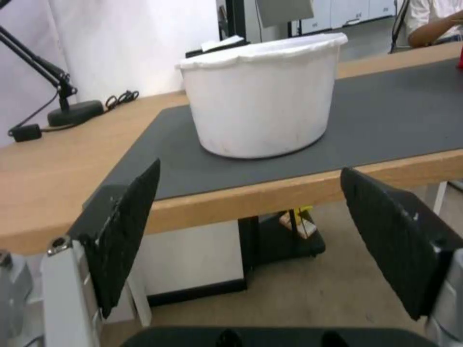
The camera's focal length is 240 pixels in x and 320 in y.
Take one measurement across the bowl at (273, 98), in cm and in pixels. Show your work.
Actual size ≈ 18.1 cm
Opposite edges: (191, 111), (332, 89)
Size in the image = √((332 − 191)² + (111 − 89)²) = 143 px
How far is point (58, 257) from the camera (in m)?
0.071
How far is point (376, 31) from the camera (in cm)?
293.6
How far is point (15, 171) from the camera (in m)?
0.412
